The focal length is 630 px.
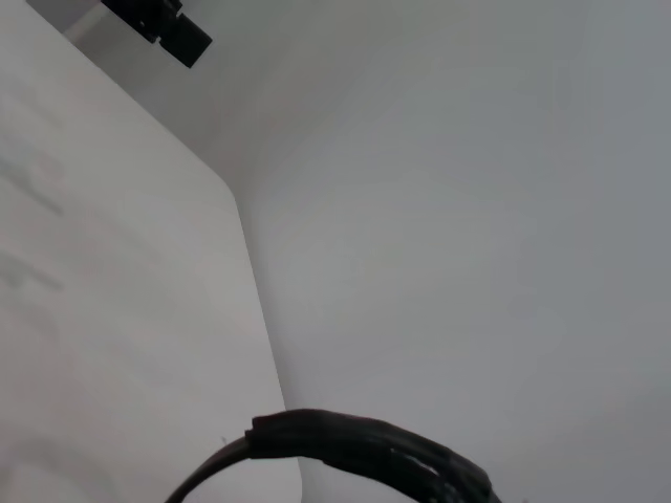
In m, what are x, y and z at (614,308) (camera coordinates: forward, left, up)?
(0.445, -0.189, -0.039)

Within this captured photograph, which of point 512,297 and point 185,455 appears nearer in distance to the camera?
point 185,455

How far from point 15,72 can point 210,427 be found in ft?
0.94

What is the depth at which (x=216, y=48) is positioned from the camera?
3.046 ft

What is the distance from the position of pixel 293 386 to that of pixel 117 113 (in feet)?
0.95

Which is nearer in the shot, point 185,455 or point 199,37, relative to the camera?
point 199,37

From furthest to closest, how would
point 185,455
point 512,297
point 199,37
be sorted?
point 512,297, point 185,455, point 199,37

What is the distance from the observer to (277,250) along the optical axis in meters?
0.66

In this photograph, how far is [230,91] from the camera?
853 millimetres

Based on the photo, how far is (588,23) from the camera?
0.58m

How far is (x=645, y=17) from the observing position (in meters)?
0.55

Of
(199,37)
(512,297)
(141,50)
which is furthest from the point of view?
(141,50)

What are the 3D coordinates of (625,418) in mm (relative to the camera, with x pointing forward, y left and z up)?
(408, -180, -106)

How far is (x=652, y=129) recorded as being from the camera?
0.50 metres

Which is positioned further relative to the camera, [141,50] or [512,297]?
[141,50]

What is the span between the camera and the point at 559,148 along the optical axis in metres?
0.53

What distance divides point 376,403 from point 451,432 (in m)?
0.07

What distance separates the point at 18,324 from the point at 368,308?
304 mm

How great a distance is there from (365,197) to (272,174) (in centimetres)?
14.5

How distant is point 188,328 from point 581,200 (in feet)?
1.04

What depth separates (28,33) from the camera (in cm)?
50.9

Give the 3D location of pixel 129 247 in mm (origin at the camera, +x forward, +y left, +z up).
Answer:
(456, 152, 4)

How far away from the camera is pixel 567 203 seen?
50.5 centimetres
